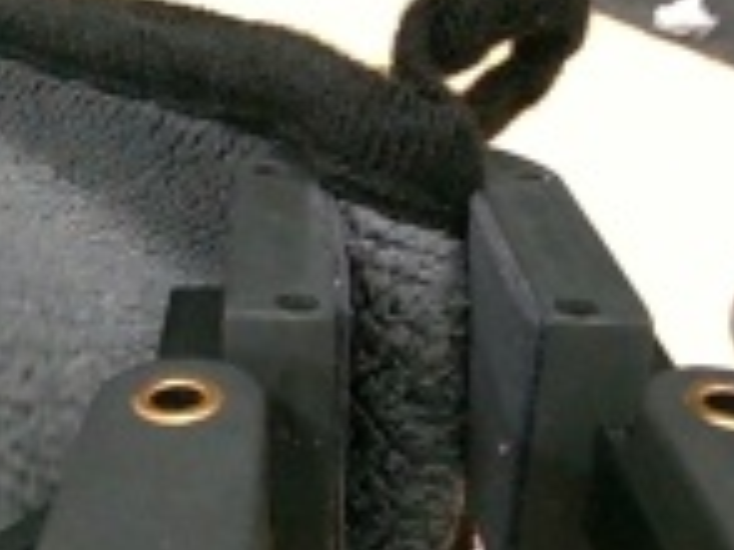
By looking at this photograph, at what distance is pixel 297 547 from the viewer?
7.8 centimetres

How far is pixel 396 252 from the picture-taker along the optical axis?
9.6 cm

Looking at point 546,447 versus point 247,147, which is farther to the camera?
point 247,147

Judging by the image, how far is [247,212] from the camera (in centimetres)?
9.0

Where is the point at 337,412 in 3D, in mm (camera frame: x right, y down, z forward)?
(-2, 10, 78)

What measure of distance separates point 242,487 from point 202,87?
0.177ft

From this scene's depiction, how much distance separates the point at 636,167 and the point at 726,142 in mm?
30

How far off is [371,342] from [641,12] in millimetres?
1336

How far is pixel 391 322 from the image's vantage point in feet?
0.31

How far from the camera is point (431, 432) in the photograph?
0.09m

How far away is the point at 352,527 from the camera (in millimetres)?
90

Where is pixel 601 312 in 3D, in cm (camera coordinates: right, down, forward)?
(1.6, 0.2, 7.7)

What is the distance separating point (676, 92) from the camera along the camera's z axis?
337 mm

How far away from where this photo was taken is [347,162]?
0.324ft

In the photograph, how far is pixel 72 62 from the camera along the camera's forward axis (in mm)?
114

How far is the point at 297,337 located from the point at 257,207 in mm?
19

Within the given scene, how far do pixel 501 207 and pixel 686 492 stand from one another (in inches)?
1.34

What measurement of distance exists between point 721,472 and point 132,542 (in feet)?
0.11

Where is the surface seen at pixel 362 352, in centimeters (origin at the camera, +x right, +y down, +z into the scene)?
(-0.1, 0.6, 9.3)
